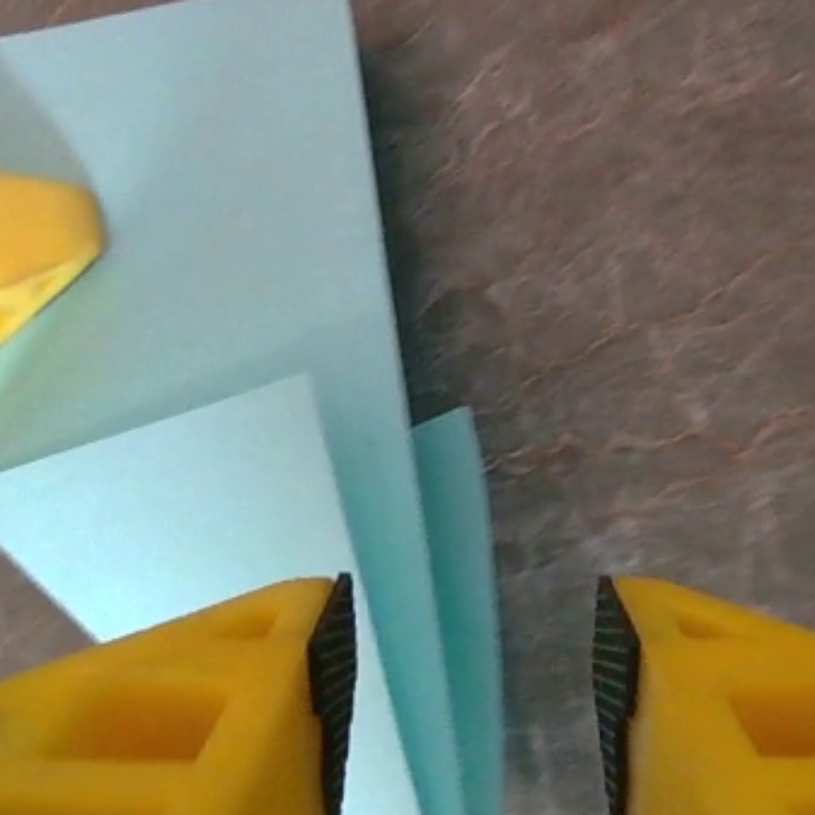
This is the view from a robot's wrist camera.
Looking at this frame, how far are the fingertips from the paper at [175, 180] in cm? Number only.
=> 12.7
